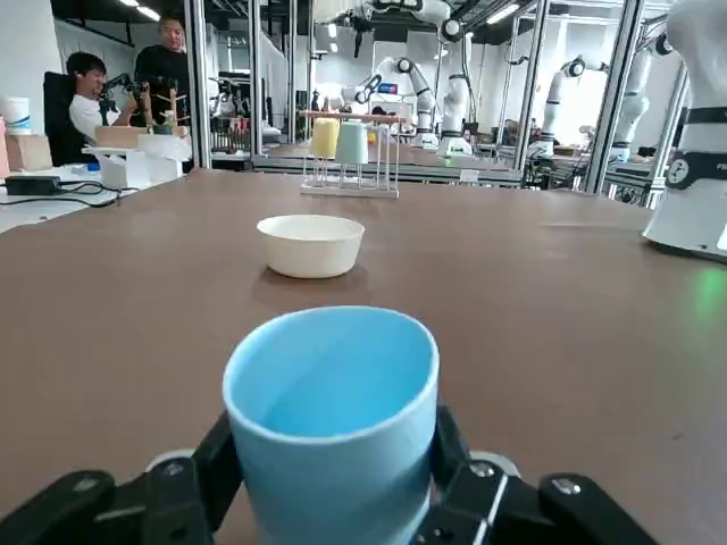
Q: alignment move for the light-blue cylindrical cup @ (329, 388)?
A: 0.6 centimeters left and 0.3 centimeters up should do it.
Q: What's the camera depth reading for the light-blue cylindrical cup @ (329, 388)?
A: The camera is 17.8 centimeters from the light-blue cylindrical cup @ (329, 388).
